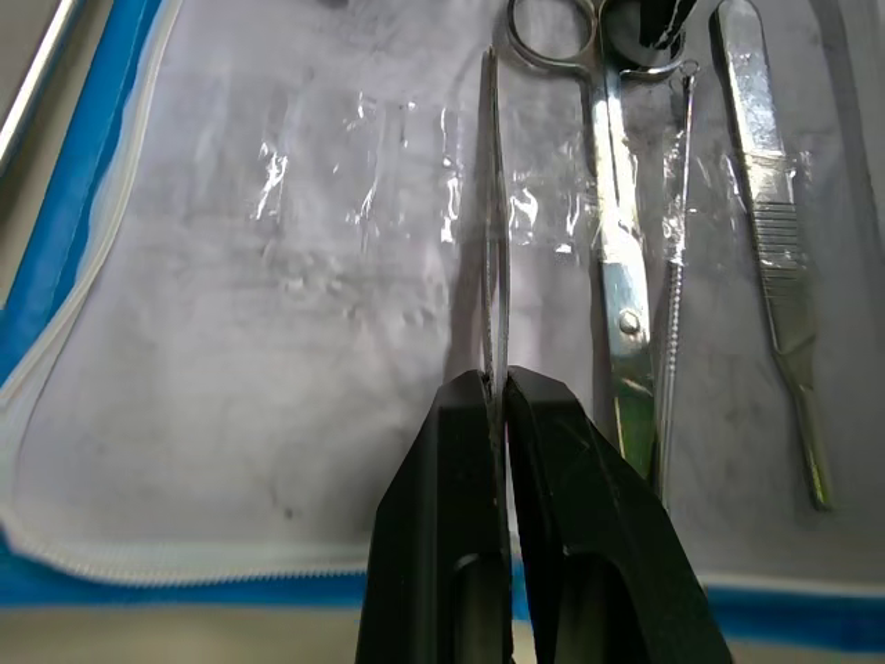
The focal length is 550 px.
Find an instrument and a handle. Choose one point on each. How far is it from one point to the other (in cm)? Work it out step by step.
Instrument: pixel (754, 114), depth ≈ 11.9 cm
Handle: pixel (806, 404), depth ≈ 10.2 cm
Difference across the image ≈ 6.1 cm
Depth difference = 11.9 − 10.2 = 1.7 cm
Total distance = √(difference across the image² + depth difference²) = √(6.1² + 1.7²) = 6.3 cm
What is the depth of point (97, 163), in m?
0.110
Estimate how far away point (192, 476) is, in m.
0.094
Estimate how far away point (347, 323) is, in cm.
10.4
